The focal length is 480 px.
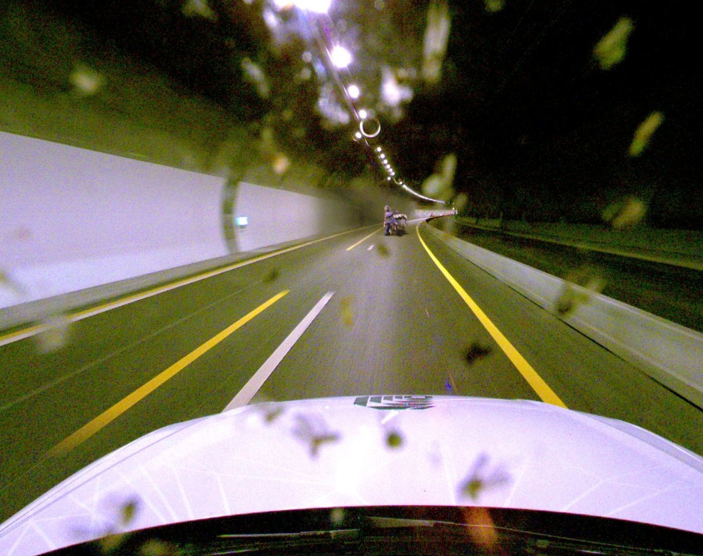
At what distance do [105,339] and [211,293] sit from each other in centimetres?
353

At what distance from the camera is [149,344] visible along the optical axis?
6.11m

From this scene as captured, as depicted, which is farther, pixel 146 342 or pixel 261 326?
pixel 261 326

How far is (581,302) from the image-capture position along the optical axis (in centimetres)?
606

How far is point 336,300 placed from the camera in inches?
343

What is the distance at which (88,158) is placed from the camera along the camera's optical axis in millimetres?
10864

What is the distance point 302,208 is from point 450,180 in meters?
48.3

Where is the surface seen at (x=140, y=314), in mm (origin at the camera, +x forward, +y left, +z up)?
(8035, 3294, -520)

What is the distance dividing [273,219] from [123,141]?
594 inches

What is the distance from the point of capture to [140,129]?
12140mm

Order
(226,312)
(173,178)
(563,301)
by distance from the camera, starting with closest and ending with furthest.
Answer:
1. (563,301)
2. (226,312)
3. (173,178)

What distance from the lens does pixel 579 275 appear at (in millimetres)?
11247

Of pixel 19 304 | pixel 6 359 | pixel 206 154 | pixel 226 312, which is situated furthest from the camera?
pixel 206 154

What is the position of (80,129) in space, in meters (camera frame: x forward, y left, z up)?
(10.20, 5.62, 3.09)

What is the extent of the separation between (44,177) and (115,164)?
2.28 m

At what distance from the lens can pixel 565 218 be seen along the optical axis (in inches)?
1091

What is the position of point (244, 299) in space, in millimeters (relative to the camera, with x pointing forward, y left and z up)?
(9018, 1904, -350)

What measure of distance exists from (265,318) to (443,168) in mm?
58126

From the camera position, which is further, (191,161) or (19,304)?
(191,161)

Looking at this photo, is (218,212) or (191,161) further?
(218,212)

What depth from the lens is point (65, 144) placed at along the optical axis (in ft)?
32.8

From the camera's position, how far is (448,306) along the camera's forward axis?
25.6 ft

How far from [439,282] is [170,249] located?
28.4 feet
